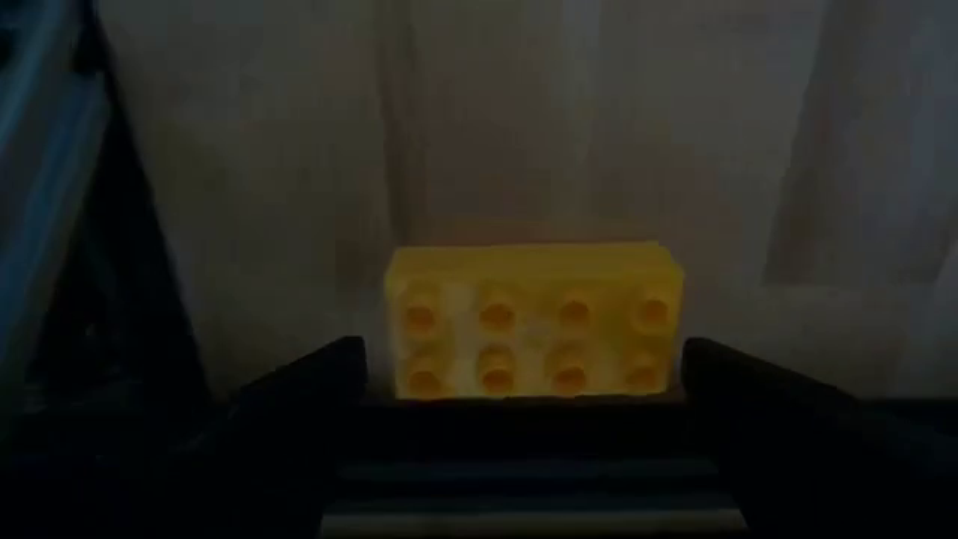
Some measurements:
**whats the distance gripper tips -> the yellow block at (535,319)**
9 mm.

